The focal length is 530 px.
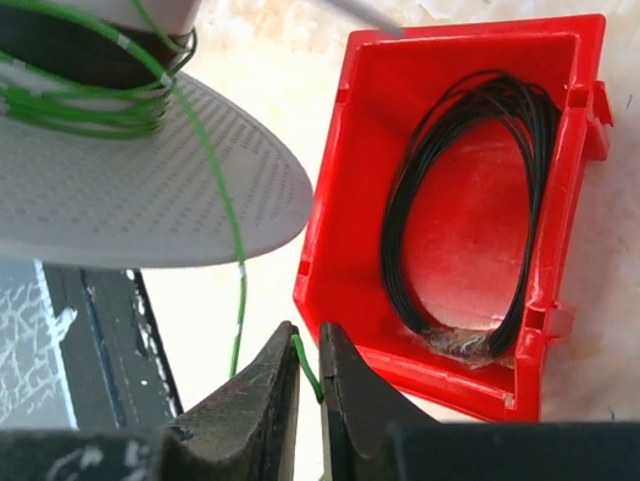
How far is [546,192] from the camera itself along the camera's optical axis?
208 mm

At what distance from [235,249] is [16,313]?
0.517 m

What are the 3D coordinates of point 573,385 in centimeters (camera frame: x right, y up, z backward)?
(12.8, -7.3, -26.2)

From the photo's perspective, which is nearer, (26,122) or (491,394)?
(26,122)

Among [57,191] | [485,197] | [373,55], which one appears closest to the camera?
[57,191]

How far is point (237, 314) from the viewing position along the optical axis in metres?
0.382

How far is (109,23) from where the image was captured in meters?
0.136

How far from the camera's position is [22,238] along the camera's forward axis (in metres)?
0.098

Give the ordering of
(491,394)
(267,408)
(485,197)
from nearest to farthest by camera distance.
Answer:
1. (267,408)
2. (491,394)
3. (485,197)

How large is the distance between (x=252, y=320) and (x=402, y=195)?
146 mm

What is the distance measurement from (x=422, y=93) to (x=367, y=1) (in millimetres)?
114

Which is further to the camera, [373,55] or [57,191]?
[373,55]

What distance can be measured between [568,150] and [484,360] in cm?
10.7

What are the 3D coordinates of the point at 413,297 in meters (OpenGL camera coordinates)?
(0.056, -0.034, -0.311)

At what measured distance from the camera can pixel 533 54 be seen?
22.7cm

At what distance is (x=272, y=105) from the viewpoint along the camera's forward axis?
0.401 m

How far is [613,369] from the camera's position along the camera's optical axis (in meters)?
0.253

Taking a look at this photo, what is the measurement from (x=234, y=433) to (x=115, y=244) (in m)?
0.055

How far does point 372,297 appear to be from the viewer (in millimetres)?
308

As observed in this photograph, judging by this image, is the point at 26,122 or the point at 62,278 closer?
the point at 26,122

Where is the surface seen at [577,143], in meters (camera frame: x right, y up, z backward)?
(0.100, 0.038, -0.205)

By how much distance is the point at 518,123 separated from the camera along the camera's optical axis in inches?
9.39

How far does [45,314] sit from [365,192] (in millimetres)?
385
